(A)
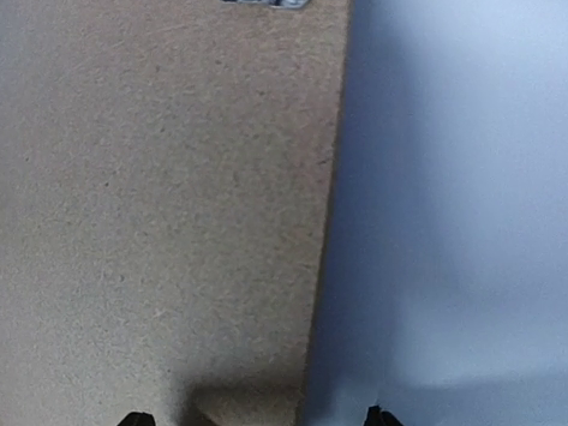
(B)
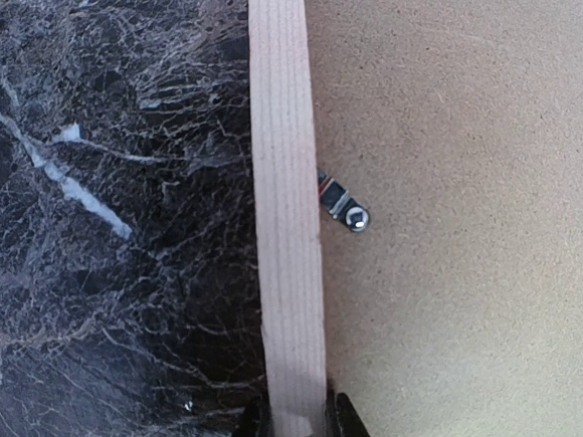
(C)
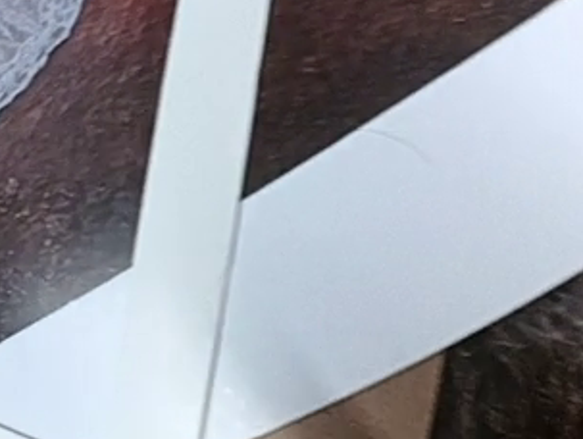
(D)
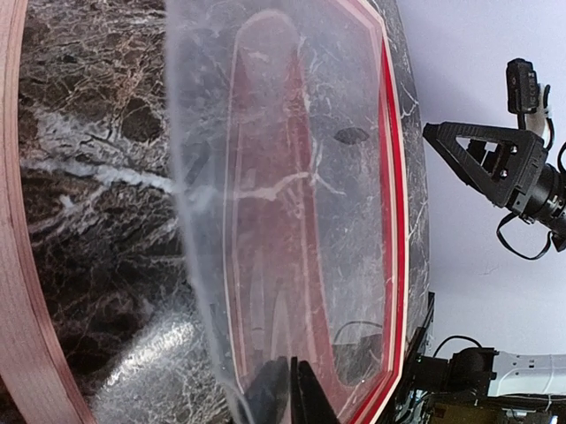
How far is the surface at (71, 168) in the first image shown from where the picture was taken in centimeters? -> 14.1 centimetres or so.
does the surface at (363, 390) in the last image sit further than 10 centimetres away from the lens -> Yes
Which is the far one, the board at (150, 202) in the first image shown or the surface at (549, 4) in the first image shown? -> The board at (150, 202) in the first image shown is deeper.
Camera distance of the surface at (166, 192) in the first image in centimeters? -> About 11.3 centimetres from the camera.
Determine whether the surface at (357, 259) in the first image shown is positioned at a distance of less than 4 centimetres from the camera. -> No
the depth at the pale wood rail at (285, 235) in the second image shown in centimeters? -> 8.6 centimetres or so.
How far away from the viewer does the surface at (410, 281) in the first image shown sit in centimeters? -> That's 9.6 centimetres.
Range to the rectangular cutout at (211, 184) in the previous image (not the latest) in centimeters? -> Around 14.8 centimetres.
